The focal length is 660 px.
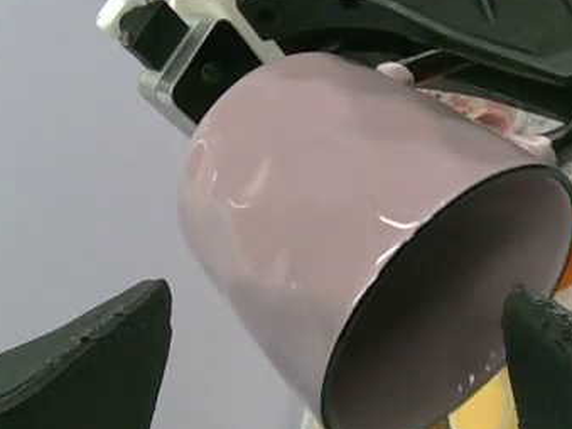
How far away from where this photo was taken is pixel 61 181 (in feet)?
2.269

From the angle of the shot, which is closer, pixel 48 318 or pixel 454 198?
pixel 454 198

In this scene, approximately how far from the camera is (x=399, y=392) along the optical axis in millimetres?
179

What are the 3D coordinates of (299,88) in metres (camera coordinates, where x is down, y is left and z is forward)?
(-0.034, -0.004, 0.178)

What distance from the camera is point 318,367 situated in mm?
145

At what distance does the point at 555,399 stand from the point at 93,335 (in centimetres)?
7.8

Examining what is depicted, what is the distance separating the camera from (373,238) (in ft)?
0.453

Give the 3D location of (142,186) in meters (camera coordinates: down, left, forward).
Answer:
(-0.030, 0.155, 0.735)

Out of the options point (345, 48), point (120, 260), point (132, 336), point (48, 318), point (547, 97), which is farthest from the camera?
point (120, 260)

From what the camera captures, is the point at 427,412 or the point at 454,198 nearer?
the point at 454,198

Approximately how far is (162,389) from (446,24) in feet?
1.996

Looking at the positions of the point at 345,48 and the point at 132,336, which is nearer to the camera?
the point at 132,336

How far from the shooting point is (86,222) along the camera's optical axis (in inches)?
27.53

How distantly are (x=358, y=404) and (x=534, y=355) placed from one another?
0.062m

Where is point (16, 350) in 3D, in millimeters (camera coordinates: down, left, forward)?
(21, 41, 105)

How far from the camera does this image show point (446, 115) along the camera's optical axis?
0.542 feet

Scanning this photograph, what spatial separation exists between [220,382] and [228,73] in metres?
0.546

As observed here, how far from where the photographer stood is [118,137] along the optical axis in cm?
72.9

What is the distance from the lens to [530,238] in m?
0.173

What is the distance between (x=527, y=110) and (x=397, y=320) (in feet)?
0.245

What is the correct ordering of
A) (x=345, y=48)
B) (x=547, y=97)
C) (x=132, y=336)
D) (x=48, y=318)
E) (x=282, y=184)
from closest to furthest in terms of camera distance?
(x=132, y=336) < (x=282, y=184) < (x=547, y=97) < (x=345, y=48) < (x=48, y=318)

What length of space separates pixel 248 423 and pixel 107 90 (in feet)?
1.327

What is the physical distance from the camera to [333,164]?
0.511ft
